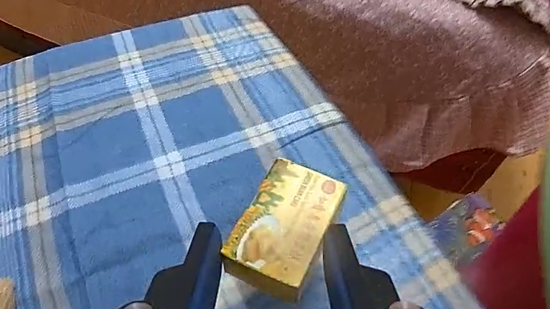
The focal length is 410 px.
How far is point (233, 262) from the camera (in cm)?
11.8
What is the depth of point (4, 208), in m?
0.16
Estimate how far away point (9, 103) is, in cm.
20.1
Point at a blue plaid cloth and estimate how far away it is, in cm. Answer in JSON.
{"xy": [67, 171], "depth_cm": 17.8}
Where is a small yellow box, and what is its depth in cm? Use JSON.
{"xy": [272, 247], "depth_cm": 12.0}
